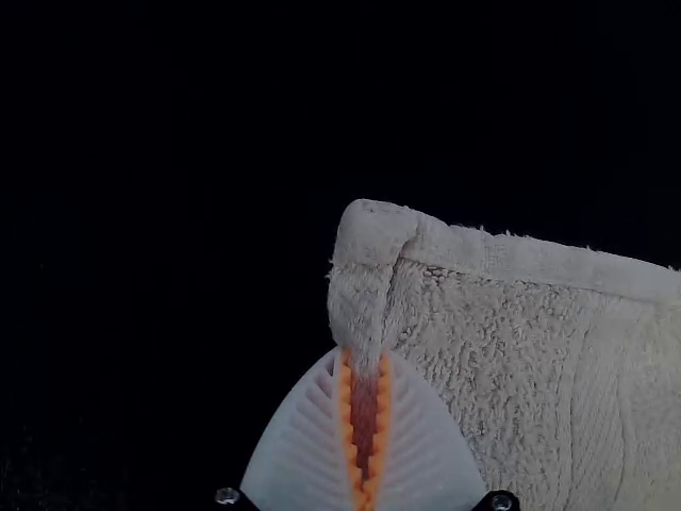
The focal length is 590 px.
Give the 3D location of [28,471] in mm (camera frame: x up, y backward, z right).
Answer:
(-74, -162, -123)

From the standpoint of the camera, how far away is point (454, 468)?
0.096 meters

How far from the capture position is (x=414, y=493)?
92mm

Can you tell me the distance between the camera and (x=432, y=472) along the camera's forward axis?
0.095 metres

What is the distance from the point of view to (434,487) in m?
0.093

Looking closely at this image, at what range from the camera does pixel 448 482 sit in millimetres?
93

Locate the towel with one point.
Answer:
[500, 363]

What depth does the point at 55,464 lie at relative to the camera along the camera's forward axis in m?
0.166

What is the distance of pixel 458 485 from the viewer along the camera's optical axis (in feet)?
0.305

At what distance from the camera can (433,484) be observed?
93mm
